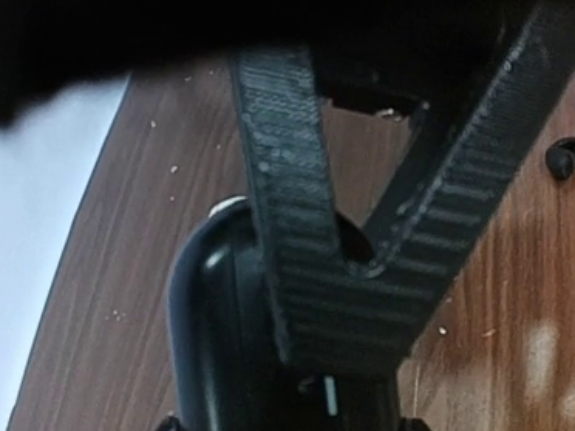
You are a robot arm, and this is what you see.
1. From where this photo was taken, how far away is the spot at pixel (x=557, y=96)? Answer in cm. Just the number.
6.3
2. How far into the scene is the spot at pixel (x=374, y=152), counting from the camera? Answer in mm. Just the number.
325
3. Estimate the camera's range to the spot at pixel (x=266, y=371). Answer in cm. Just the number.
8.0
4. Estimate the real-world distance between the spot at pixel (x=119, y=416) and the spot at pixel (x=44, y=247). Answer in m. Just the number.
0.255
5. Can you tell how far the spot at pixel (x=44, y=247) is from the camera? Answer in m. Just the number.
0.542
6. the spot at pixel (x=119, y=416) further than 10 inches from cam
yes
